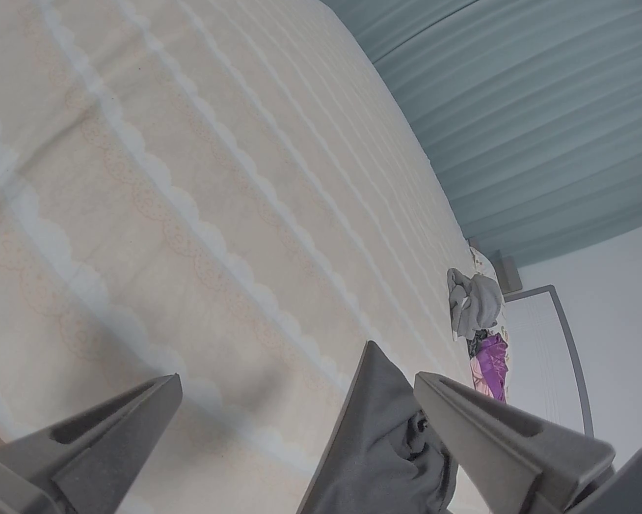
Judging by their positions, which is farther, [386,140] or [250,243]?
[386,140]

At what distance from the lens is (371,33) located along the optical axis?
114.6 centimetres

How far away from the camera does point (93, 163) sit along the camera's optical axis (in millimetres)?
106

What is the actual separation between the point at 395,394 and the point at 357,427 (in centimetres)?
7.3

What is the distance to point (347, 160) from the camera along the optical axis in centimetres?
36.2

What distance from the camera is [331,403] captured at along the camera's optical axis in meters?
0.199

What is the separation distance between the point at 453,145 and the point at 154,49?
5.351 feet

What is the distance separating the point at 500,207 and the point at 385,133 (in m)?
1.340

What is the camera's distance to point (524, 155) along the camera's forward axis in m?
1.245

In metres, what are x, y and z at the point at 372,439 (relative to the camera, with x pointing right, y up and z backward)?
(0.050, -0.166, -0.202)

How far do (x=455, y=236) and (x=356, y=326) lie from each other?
0.973m

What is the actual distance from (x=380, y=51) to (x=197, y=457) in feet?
5.667

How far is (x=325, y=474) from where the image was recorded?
0.528 feet

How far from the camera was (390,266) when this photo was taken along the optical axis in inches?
14.66

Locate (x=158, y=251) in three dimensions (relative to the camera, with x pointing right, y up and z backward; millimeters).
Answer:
(-92, 3, -127)

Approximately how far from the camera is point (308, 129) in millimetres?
303

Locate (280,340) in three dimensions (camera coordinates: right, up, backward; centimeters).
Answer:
(-2.9, -6.1, -17.9)

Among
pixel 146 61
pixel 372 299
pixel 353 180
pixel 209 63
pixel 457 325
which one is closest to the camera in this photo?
pixel 146 61

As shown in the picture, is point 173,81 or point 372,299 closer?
point 173,81

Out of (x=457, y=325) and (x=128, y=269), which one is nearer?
(x=128, y=269)

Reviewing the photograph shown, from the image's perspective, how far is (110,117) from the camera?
0.117m

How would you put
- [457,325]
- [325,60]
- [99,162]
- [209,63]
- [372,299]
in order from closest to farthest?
[99,162], [209,63], [372,299], [325,60], [457,325]

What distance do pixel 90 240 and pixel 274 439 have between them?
0.165 metres
